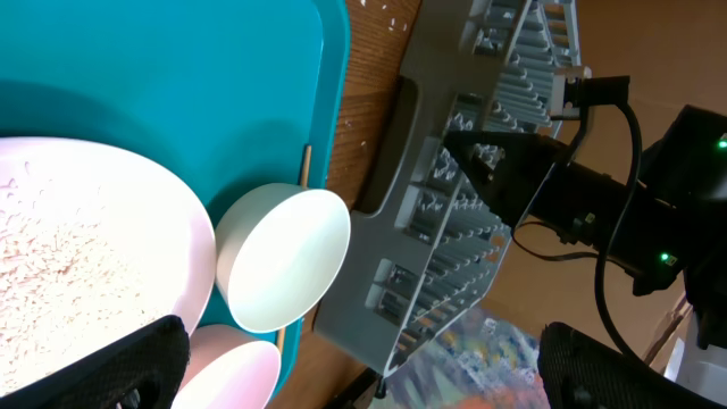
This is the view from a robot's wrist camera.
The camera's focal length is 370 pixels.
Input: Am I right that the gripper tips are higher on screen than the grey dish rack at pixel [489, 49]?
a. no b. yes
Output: a
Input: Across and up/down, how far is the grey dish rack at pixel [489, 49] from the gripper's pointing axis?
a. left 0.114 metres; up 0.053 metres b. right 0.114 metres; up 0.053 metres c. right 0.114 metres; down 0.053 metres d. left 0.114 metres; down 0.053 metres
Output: b
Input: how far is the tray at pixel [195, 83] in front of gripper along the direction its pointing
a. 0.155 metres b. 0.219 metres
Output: a
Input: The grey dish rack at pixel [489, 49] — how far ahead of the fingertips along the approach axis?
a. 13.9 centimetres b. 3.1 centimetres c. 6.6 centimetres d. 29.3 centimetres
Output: d
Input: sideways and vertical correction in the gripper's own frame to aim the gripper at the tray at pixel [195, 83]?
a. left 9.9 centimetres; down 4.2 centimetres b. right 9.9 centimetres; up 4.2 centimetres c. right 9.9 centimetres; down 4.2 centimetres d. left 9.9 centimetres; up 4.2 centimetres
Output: d
